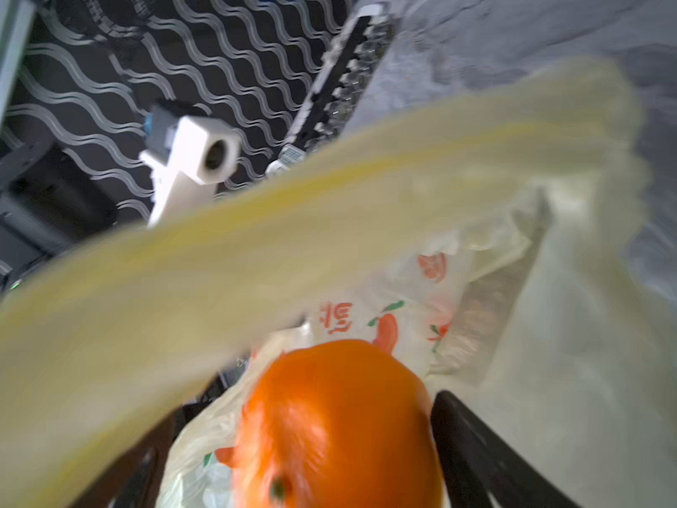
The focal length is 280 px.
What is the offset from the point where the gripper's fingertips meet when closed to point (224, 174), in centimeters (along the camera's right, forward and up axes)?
(-6.4, 8.3, 9.8)

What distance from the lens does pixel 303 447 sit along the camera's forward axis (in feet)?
0.27

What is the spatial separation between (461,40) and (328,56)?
0.769ft

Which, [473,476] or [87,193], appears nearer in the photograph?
[473,476]

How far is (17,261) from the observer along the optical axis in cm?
16.7

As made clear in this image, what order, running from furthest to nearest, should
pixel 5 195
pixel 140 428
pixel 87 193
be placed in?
pixel 87 193, pixel 5 195, pixel 140 428

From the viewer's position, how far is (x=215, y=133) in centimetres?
15.4

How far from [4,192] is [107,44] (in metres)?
0.37

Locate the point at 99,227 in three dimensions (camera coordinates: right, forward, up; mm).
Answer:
(-176, 188, 18)

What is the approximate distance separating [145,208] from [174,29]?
0.956 ft

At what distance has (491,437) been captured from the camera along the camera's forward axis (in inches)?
3.08

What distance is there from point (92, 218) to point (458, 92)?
15.78 inches

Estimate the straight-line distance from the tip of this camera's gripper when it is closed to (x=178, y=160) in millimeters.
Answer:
142

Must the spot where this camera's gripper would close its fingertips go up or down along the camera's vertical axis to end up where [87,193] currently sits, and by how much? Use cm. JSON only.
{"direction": "up", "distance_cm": 8.9}

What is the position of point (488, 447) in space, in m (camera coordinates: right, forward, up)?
(0.036, 0.075, -0.044)

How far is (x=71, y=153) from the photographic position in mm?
401

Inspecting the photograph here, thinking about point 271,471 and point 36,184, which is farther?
point 36,184

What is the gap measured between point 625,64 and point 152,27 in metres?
0.57

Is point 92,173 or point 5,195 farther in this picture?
point 92,173

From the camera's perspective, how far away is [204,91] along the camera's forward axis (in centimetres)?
48.7

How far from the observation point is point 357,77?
0.46 m

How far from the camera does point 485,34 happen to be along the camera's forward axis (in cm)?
35.9

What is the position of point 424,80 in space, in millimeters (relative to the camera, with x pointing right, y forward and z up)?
(113, 395, 218)

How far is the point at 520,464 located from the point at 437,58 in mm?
437

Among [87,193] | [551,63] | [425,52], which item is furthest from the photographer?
[425,52]

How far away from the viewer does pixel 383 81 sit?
0.44 meters

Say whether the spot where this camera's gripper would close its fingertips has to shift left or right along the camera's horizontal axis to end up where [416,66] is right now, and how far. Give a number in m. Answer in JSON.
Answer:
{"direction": "right", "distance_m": 0.117}
